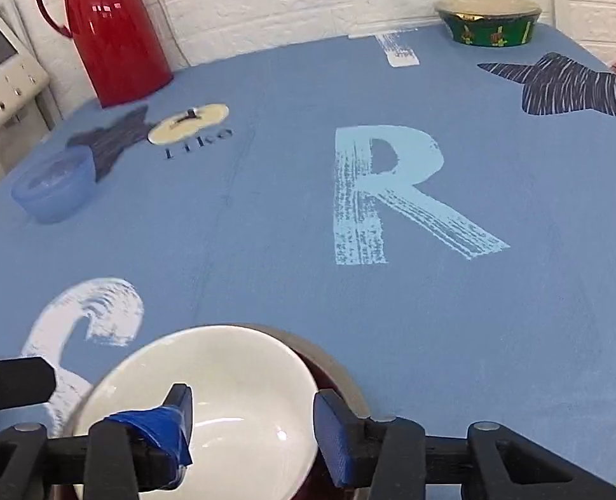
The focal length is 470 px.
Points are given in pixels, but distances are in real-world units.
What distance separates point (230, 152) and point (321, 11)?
0.410 meters

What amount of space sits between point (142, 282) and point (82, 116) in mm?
546

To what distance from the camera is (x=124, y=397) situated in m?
0.181

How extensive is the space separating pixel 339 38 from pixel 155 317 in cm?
60.9

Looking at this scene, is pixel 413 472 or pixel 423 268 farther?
pixel 423 268

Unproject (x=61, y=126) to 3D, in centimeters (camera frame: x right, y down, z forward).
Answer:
(-42.3, -22.3, 73.0)

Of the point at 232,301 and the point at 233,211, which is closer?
the point at 232,301

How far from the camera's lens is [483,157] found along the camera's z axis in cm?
37.5

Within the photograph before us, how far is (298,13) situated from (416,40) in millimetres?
207

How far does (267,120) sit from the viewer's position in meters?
0.513

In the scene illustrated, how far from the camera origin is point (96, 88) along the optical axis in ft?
2.359

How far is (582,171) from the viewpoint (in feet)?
1.100

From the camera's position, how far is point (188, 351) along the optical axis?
19.0 centimetres

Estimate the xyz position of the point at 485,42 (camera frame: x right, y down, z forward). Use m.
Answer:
(0.254, -0.292, 0.590)

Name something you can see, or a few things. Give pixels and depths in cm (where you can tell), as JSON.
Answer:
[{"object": "white dish", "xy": [218, 405], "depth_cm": 19.4}, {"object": "red-lined bowl", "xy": [332, 375]}]

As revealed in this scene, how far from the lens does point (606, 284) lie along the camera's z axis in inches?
9.82

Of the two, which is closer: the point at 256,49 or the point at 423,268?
the point at 423,268

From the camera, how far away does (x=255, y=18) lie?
2.433ft
